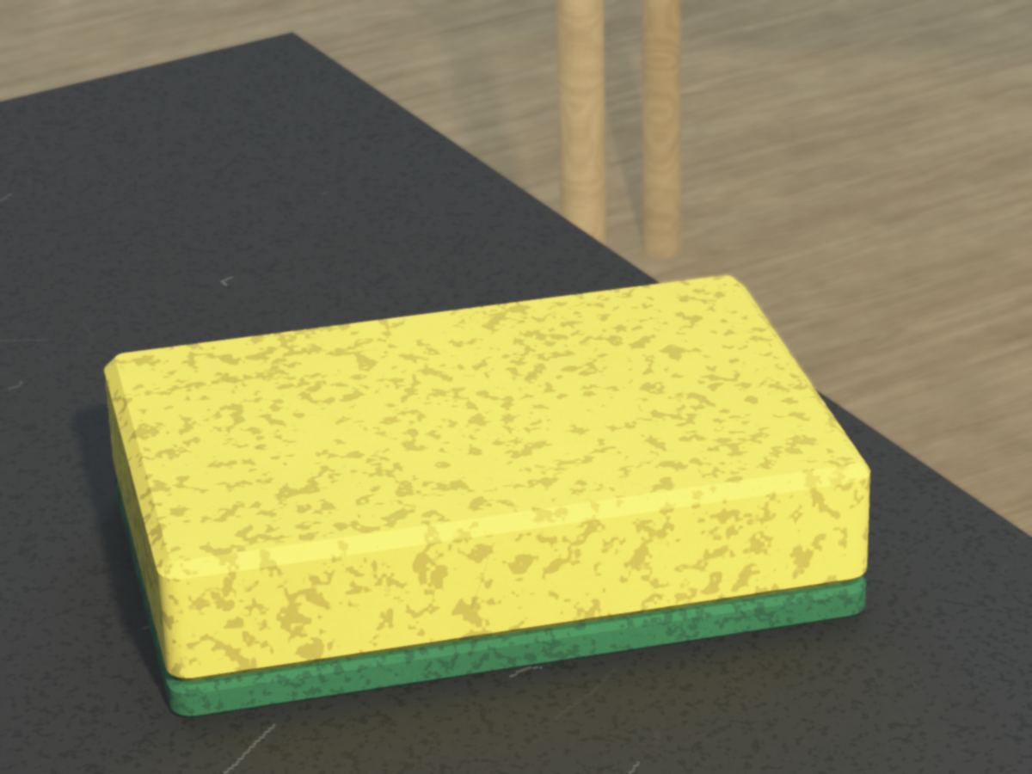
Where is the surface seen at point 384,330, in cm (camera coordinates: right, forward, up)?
(-2.2, 53.6, 1.0)

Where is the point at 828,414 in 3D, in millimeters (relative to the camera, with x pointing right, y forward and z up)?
(51, 507, -5)

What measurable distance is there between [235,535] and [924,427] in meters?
1.65

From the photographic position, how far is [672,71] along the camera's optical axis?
2261mm

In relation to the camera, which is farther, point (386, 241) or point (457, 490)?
point (386, 241)

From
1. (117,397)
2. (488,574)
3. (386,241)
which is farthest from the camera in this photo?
(386,241)

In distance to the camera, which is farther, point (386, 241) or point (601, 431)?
point (386, 241)

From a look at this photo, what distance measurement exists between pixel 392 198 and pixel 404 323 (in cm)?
11.5

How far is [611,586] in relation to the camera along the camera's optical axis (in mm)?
489

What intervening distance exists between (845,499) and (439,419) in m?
0.07

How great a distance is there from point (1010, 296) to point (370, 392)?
1.79 meters

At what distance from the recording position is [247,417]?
51.0cm

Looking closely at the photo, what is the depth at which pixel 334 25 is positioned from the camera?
2.75 metres

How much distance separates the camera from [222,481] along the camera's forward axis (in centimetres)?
49.2

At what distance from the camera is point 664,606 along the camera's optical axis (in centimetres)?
49.3

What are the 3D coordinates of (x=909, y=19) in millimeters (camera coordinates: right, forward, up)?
(344, 2735, 322)

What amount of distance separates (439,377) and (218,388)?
37 millimetres

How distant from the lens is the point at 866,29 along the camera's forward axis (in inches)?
106.95

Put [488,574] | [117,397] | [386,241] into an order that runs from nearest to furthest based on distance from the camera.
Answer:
1. [488,574]
2. [117,397]
3. [386,241]

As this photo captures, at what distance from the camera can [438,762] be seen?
18.55 inches

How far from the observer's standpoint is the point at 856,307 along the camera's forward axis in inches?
88.64

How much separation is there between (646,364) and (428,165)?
0.500 ft

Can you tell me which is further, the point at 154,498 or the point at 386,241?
the point at 386,241
